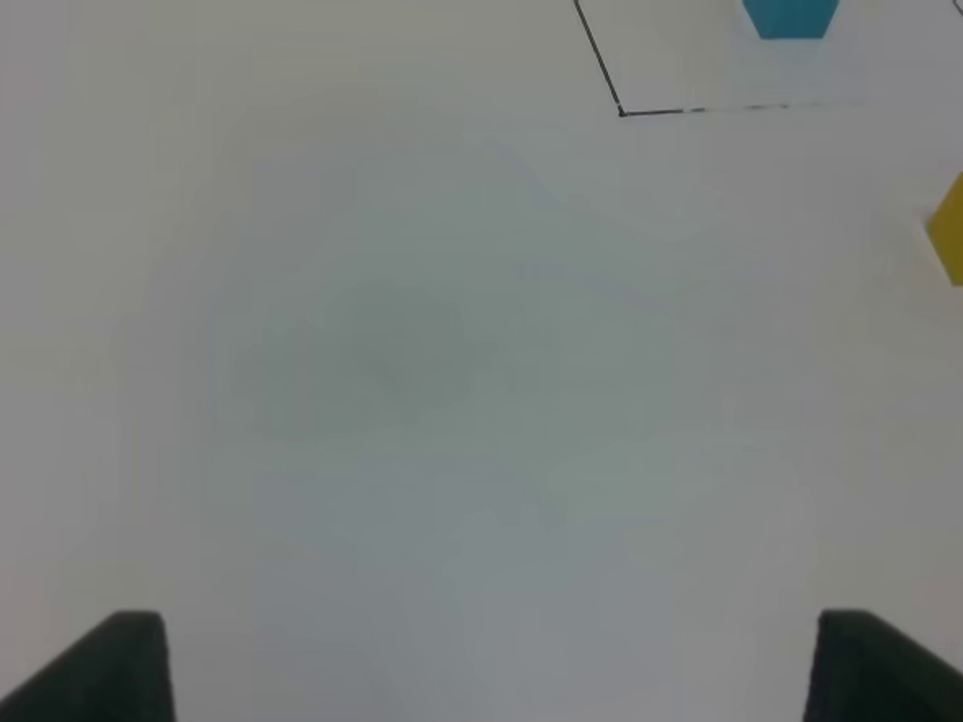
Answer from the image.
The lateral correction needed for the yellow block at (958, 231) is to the right.
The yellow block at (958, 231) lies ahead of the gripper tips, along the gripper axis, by 36.0 cm.
